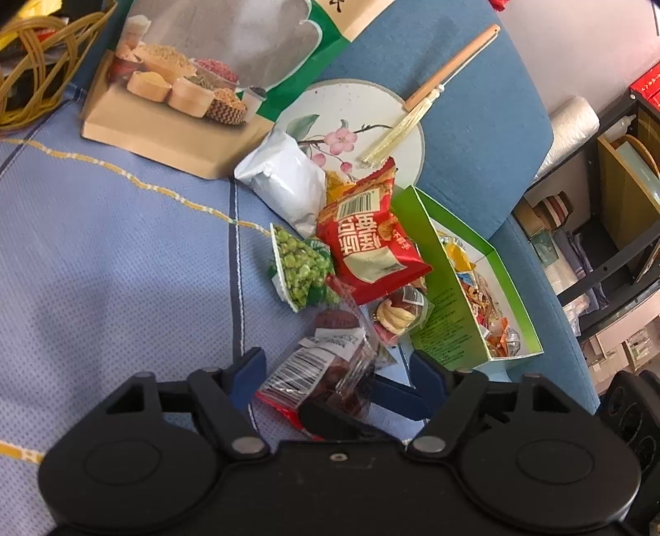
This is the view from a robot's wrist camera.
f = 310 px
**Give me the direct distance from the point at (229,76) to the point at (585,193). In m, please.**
About 1.043m.

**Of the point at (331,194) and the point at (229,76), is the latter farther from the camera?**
Nope.

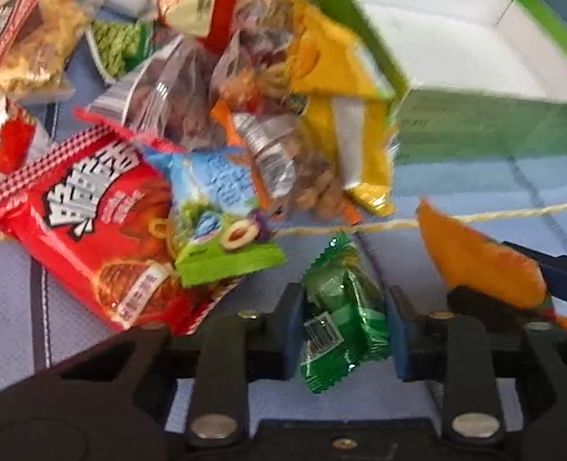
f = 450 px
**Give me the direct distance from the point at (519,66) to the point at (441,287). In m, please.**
About 0.334m.

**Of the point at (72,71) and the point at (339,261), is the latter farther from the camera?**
Nope.

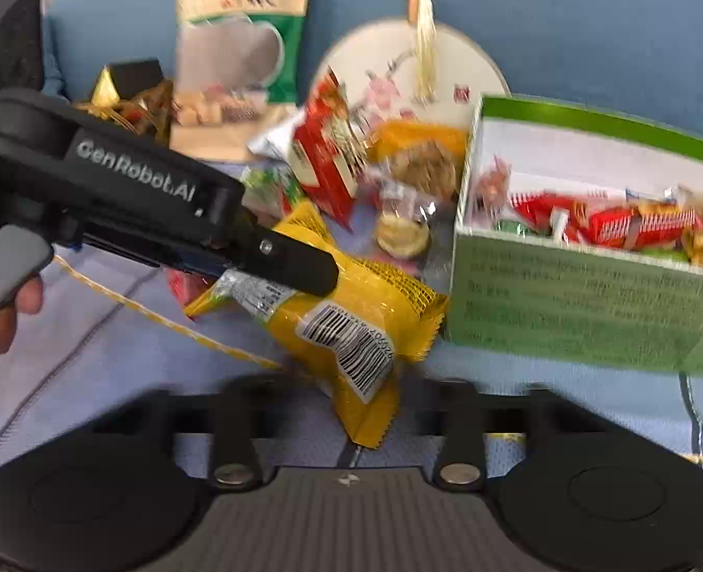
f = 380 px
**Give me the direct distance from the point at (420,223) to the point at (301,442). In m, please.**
About 0.138m.

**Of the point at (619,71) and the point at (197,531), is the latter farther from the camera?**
Nope.

